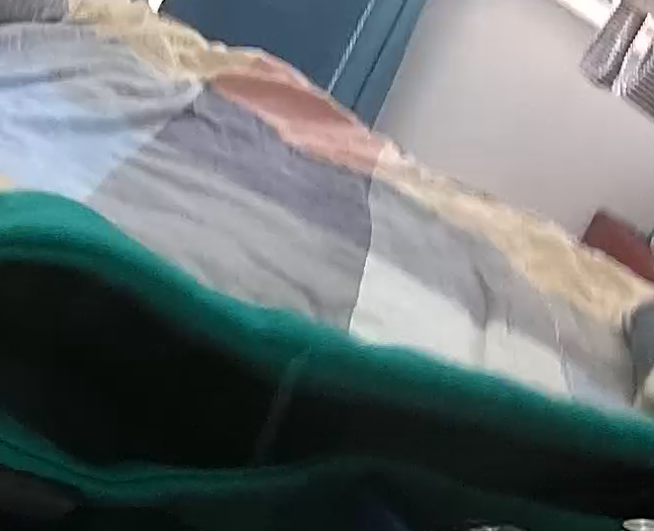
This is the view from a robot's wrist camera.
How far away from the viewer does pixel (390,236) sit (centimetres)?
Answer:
Its depth is about 61.4 cm.
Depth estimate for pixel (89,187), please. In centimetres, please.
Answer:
45.1 cm from the camera.
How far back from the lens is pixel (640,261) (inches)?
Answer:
Maybe 86.2 in.
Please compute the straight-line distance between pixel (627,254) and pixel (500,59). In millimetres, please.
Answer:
The distance is about 737 mm.
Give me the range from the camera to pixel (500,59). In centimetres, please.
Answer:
229.5 cm or so.
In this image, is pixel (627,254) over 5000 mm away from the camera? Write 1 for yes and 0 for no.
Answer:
0
